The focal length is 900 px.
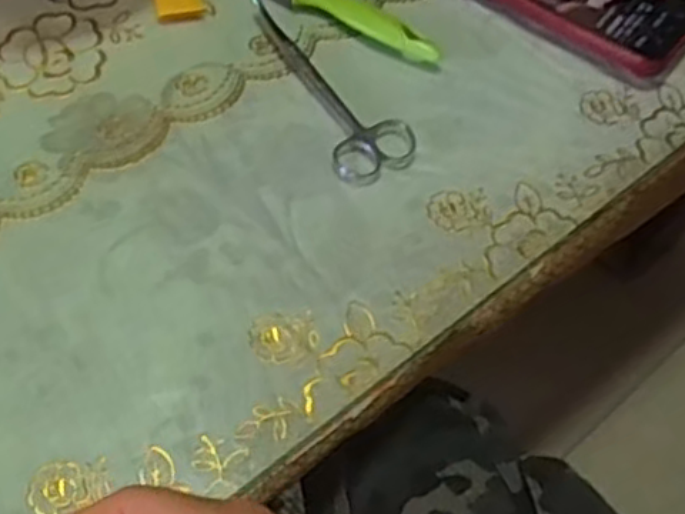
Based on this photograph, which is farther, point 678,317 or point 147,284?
point 678,317

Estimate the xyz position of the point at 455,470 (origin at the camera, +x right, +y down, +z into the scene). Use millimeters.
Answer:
(62, 118, 497)

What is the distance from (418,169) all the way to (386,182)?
0.074 ft

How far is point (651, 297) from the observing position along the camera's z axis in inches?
43.64

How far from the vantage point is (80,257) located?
0.483m

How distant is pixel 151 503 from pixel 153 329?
0.171 m

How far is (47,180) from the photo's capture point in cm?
51.1

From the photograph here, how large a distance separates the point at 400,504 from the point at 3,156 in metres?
0.304

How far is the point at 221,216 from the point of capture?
1.655 feet

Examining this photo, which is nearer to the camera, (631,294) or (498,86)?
(498,86)

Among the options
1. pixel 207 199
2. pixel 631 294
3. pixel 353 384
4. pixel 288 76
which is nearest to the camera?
pixel 353 384

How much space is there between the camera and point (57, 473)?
0.418 m

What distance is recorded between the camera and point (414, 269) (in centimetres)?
49.9

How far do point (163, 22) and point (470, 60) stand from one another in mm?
201

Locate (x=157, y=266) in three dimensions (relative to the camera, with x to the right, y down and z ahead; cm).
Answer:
(-10.1, 0.5, 48.3)

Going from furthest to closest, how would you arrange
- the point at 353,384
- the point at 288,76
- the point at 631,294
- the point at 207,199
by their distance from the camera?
the point at 631,294 → the point at 288,76 → the point at 207,199 → the point at 353,384

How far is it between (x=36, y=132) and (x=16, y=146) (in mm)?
15

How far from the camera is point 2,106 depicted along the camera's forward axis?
1.762ft

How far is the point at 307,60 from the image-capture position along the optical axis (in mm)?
571

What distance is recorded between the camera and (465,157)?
0.548 metres

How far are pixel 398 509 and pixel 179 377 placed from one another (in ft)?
0.480

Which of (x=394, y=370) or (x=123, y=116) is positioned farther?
(x=123, y=116)

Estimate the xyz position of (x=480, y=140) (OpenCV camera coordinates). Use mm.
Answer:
(83, -71, 557)
